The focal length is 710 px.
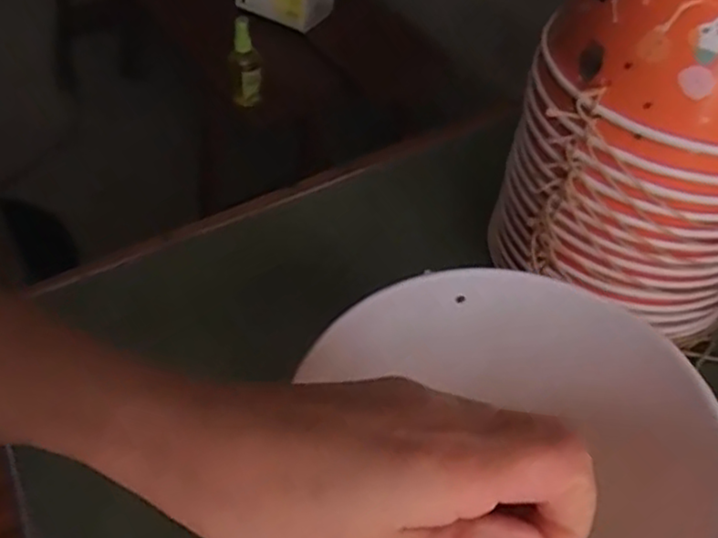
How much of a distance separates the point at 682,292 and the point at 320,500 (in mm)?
310

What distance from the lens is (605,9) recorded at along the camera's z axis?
1.142 ft

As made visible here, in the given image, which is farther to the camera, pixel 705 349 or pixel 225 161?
pixel 225 161

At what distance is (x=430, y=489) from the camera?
0.199m

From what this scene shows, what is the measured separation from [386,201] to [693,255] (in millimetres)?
269

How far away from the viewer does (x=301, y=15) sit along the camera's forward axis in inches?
41.66

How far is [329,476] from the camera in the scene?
0.198 meters

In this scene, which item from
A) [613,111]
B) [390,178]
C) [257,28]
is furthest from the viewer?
[257,28]

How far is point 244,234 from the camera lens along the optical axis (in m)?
0.548

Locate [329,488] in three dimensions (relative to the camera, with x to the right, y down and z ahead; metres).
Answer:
(-0.008, 0.060, 0.197)

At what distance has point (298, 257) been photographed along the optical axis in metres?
0.597

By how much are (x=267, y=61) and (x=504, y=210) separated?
0.560m

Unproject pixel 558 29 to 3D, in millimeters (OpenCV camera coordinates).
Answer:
(112, -135, 398)

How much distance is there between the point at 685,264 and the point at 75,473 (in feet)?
1.158

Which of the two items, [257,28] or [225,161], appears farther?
[225,161]

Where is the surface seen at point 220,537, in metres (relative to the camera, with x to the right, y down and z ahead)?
(-0.040, 0.076, 0.203)

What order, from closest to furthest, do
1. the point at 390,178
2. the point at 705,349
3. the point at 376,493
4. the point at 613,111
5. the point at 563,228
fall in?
the point at 376,493 < the point at 613,111 < the point at 563,228 < the point at 705,349 < the point at 390,178

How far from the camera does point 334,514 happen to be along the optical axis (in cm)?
19.6

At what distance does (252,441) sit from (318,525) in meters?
0.030

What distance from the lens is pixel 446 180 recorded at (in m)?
0.631

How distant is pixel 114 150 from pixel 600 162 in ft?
4.789

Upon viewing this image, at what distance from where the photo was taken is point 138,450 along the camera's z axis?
0.709 feet
